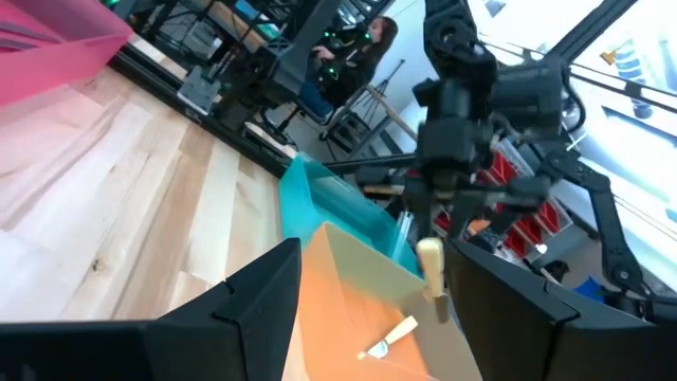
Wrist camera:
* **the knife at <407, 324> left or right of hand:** Right.
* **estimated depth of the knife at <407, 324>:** 19.8 inches.
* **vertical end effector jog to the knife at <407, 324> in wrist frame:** Down 11.7 inches.
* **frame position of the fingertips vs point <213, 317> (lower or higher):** Higher.
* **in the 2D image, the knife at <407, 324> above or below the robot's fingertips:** Below.
